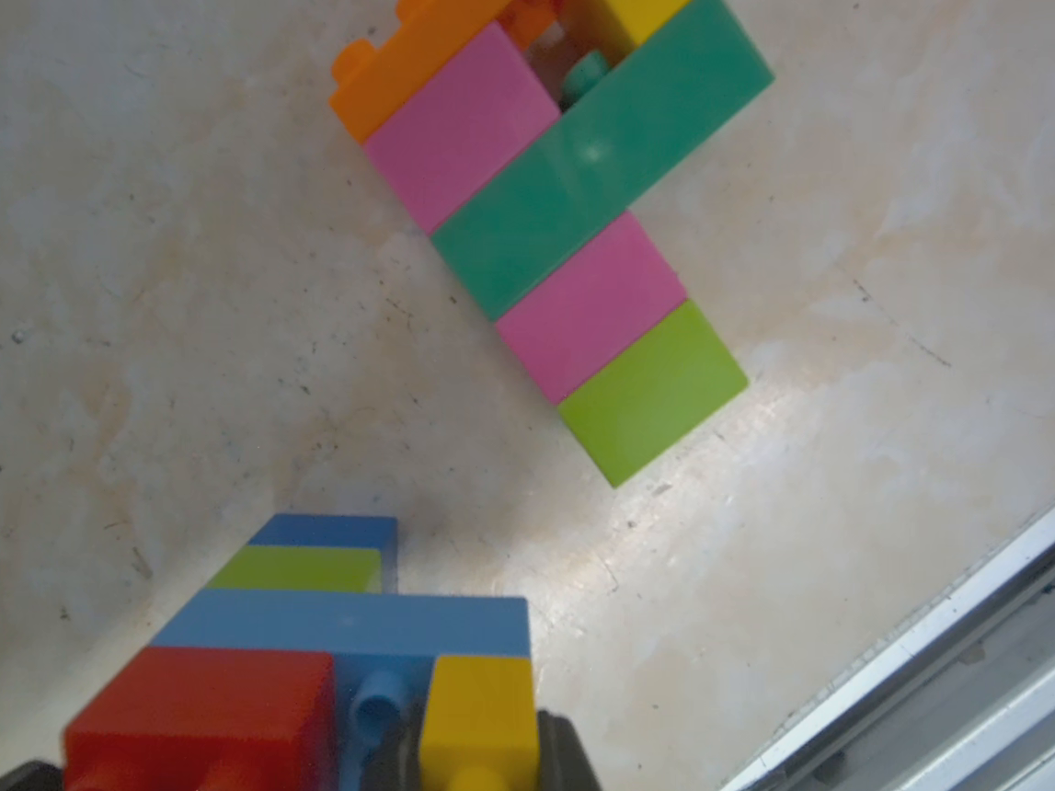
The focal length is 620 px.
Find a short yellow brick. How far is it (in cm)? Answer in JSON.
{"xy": [477, 733], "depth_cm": 7.6}
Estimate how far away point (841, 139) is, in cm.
13.4
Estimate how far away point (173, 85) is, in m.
0.139
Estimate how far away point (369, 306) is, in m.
0.145
